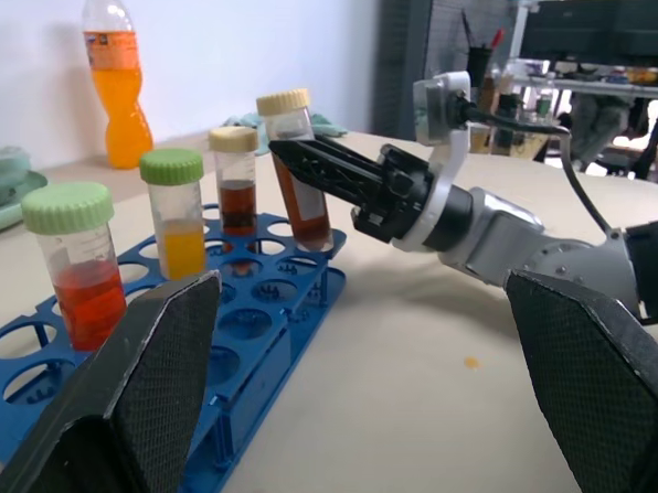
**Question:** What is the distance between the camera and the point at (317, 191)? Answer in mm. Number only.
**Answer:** 290

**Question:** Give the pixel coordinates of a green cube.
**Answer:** not in frame

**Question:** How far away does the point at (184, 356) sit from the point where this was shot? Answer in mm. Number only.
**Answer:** 79

